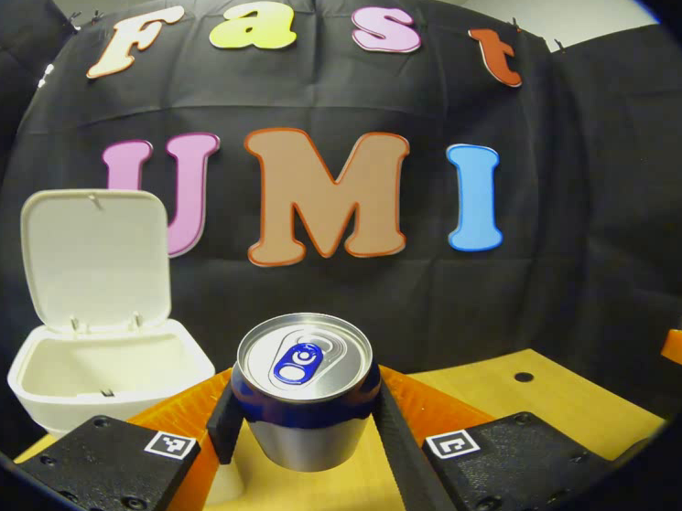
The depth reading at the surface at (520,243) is 623 millimeters.
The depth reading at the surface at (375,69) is 527 millimeters.
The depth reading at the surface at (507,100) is 536 millimeters.
